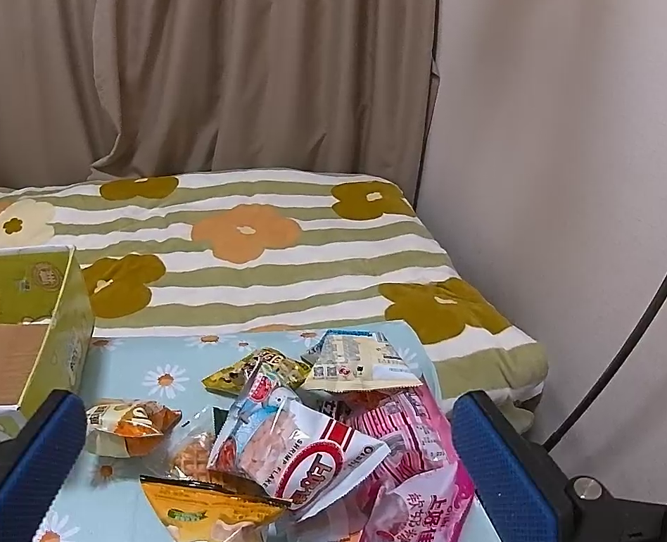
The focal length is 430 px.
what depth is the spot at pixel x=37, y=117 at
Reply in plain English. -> It's about 125.8 centimeters away.
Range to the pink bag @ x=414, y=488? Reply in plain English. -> 32.6 centimeters or so.
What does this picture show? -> It shows a heap of packaged snacks between two dark blue gripper fingers, with an open green box to the left and a bed in the background.
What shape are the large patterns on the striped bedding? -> They are shaped like flowers with rounded petals.
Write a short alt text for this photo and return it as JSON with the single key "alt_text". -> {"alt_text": "A pile of colourful snack packets on a light blue daisy-patterned surface, with a striped floral bed and a brown curtain behind."}
